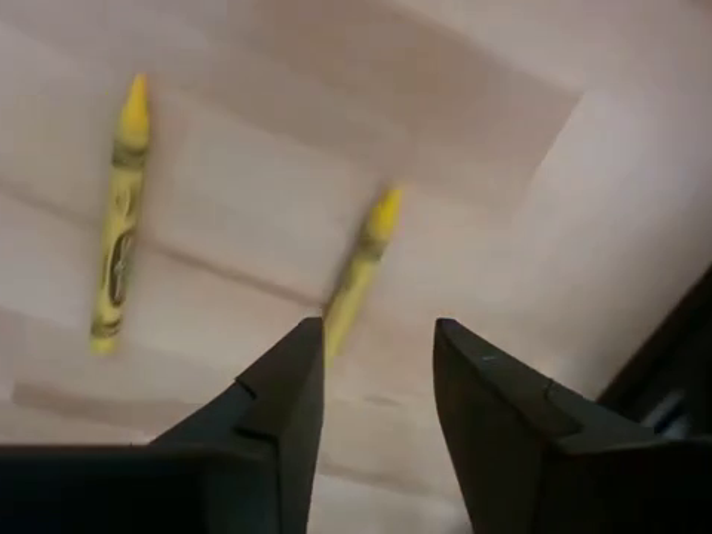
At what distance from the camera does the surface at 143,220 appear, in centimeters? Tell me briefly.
The surface at 143,220 lies at roughly 14.7 cm from the camera.
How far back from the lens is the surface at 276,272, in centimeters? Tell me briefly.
The surface at 276,272 appears at a camera distance of 16.0 cm.
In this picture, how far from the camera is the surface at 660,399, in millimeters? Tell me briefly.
Seen from the camera, the surface at 660,399 lies at a depth of 179 mm.
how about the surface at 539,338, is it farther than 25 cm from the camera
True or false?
false
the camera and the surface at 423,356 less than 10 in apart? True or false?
true
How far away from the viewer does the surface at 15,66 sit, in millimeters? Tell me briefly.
Relative to the camera, the surface at 15,66 sits at a depth of 123 mm.
